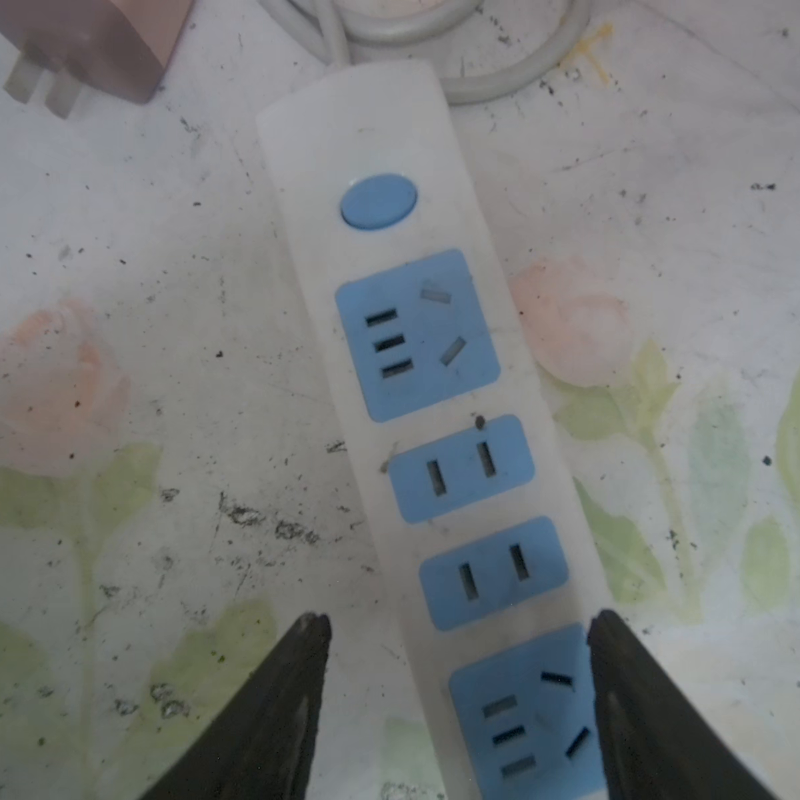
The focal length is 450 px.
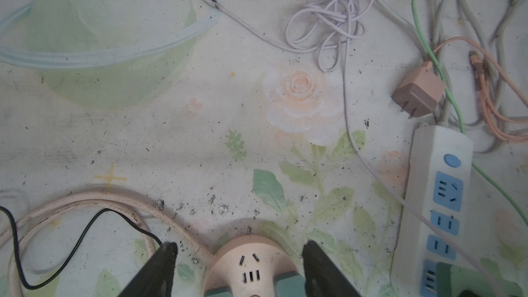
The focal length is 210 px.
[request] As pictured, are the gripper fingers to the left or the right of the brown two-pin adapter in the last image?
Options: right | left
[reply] left
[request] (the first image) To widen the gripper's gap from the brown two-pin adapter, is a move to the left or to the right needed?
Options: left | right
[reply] right
